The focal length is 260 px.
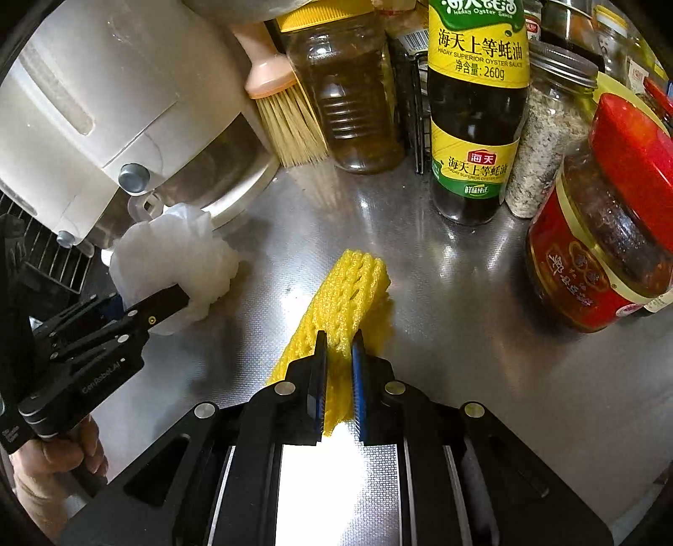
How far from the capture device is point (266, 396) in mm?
69

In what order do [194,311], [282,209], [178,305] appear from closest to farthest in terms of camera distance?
[178,305], [194,311], [282,209]

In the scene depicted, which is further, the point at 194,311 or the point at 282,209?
the point at 282,209

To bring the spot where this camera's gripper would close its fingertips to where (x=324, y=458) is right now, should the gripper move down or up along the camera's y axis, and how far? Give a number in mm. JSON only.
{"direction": "down", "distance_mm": 65}

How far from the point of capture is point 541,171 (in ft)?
0.33

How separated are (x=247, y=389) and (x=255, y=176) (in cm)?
17.5

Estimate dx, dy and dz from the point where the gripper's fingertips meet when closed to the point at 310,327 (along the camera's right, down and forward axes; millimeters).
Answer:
(-12, -13, -14)

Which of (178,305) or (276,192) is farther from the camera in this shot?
(276,192)

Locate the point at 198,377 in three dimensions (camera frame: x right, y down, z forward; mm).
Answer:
(-100, 74, 159)

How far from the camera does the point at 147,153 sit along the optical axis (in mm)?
127

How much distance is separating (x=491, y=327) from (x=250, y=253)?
175 mm

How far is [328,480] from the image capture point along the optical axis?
0.11 m

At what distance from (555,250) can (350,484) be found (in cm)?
15.7

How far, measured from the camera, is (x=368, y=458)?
11.2 centimetres

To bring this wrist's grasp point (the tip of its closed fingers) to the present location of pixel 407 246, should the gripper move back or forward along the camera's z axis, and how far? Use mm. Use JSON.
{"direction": "forward", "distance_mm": 31}

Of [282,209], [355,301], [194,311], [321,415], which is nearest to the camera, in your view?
[321,415]

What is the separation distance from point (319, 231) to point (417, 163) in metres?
0.09

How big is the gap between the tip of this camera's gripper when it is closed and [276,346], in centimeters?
4.6

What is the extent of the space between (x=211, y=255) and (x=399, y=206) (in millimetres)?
134

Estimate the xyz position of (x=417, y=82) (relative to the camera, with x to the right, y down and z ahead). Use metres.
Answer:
(0.048, -0.113, 0.114)

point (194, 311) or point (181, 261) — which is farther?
point (194, 311)

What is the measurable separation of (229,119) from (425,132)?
5.57 inches

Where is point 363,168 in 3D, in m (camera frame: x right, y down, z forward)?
(0.022, -0.084, 0.190)

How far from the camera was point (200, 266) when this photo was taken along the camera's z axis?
6.05 inches

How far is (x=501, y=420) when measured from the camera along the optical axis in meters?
0.10

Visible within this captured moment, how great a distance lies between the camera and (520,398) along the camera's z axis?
10.2cm

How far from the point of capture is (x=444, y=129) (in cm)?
10.3
